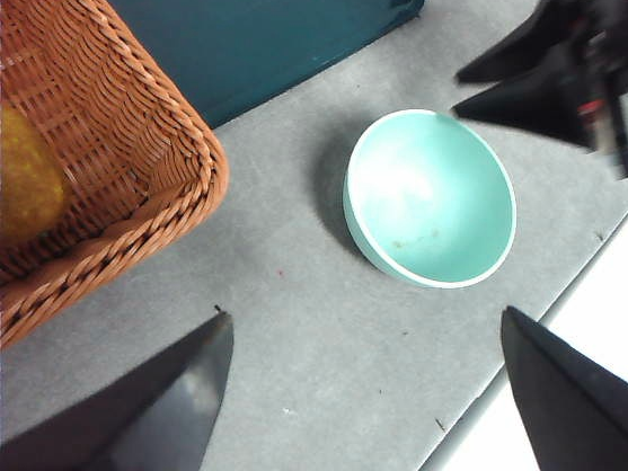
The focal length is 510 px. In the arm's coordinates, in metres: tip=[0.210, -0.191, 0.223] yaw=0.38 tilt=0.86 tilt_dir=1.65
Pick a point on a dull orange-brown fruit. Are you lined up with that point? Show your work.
Dull orange-brown fruit: pixel (21, 183)
Where the gripper would land if lowered straight down: (257, 400)
Gap right in the image ≈ -0.126 m
Gap up in the image ≈ 0.087 m
Image right, in the arm's axes = (cos(yaw), sin(yaw)) = (cos(0.38), sin(0.38)) = (0.929, 0.371)
Image up, in the arm's axes = (-sin(yaw), cos(yaw)) = (-0.371, 0.929)
Move = gap right × image right + gap up × image up = -0.126 × (0.929, 0.371) + 0.087 × (-0.371, 0.929) = (-0.149, 0.034) m
New position = tip + move = (0.210, -0.191) + (-0.149, 0.034) = (0.061, -0.157) m
Distance to move = √((-0.149)² + 0.034²) = 0.153 m
Lined up (within 0.02 m)? 0.153 ≥ 0.02, so no
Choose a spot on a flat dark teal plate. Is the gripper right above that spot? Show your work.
Flat dark teal plate: pixel (248, 9)
Where the gripper would land if lowered straight down: (257, 400)
Gap right in the image ≈ -0.035 m
Gap up in the image ≈ 0.269 m
Image right, in the arm's axes = (cos(yaw), sin(yaw)) = (cos(0.38), sin(0.38)) = (0.929, 0.371)
Image up, in the arm's axes = (-sin(yaw), cos(yaw)) = (-0.371, 0.929)
Move = gap right × image right + gap up × image up = -0.035 × (0.929, 0.371) + 0.269 × (-0.371, 0.929) = (-0.132, 0.237) m
New position = tip + move = (0.210, -0.191) + (-0.132, 0.237) = (0.078, 0.046) m
Distance to move = √((-0.132)² + 0.237²) = 0.271 m
Lined up (within 0.02 m)? 0.271 ≥ 0.02, so no
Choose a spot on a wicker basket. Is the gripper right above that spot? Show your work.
Wicker basket: pixel (112, 123)
Where the gripper would land if lowered straight down: (257, 400)
Gap right in the image ≈ -0.101 m
Gap up in the image ≈ 0.144 m
Image right, in the arm's axes = (cos(yaw), sin(yaw)) = (cos(0.38), sin(0.38)) = (0.929, 0.371)
Image up, in the arm's axes = (-sin(yaw), cos(yaw)) = (-0.371, 0.929)
Move = gap right × image right + gap up × image up = -0.101 × (0.929, 0.371) + 0.144 × (-0.371, 0.929) = (-0.147, 0.096) m
New position = tip + move = (0.210, -0.191) + (-0.147, 0.096) = (0.063, -0.095) m
Distance to move = √((-0.147)² + 0.096²) = 0.176 m
Lined up (within 0.02 m)? 0.176 ≥ 0.02, so no
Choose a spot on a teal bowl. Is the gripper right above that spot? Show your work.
Teal bowl: pixel (433, 202)
Where the gripper would land if lowered straight down: (257, 400)
Gap right in the image ≈ 0.119 m
Gap up in the image ≈ 0.143 m
Image right, in the arm's axes = (cos(yaw), sin(yaw)) = (cos(0.38), sin(0.38)) = (0.929, 0.371)
Image up, in the arm's axes = (-sin(yaw), cos(yaw)) = (-0.371, 0.929)
Move = gap right × image right + gap up × image up = 0.119 × (0.929, 0.371) + 0.143 × (-0.371, 0.929) = (0.057, 0.177) m
New position = tip + move = (0.210, -0.191) + (0.057, 0.177) = (0.267, -0.014) m
Distance to move = √(0.057² + 0.177²) = 0.186 m
Lined up (within 0.02 m)? 0.186 ≥ 0.02, so no
